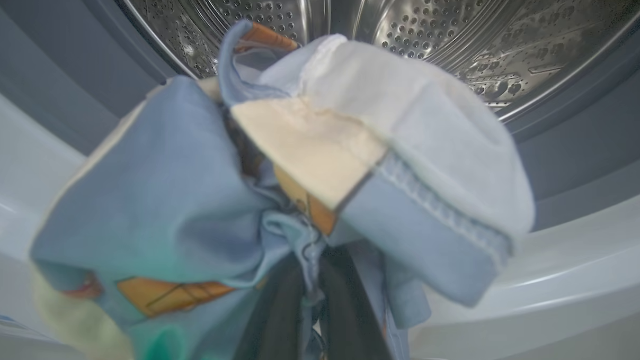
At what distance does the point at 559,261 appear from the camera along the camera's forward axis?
144mm

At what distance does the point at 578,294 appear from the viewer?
15.5 centimetres

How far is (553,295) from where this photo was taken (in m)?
0.160

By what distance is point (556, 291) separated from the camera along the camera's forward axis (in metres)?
0.158

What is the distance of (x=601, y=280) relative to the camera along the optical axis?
0.487 ft

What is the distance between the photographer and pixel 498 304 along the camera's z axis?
0.174 metres
